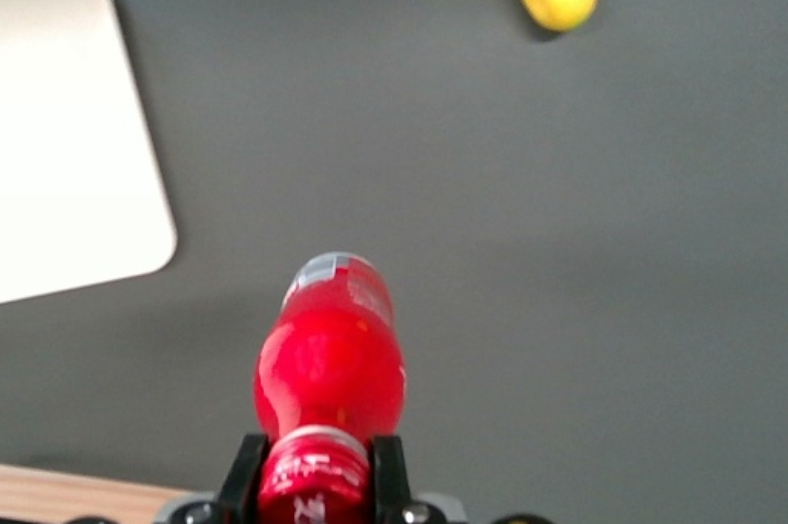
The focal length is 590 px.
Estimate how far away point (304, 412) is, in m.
0.152
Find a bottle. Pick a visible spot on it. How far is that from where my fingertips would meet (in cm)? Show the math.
Where the fingertips would meet: pixel (313, 468), depth ~ 15.5 cm
Bottle: pixel (328, 371), depth ~ 16.3 cm
Ahead = object depth - fingertip depth = 16.3 - 15.5 = 0.8 cm
Right of the fingertips ~ 0.4 cm
Down from the fingertips ~ -2.4 cm
Straight-line distance = sqrt(ahead**2 + right**2 + down**2) = sqrt(0.8**2 + 0.4**2 + (-2.4)**2) = 2.6 cm
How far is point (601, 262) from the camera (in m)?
0.580
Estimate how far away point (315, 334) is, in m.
0.174
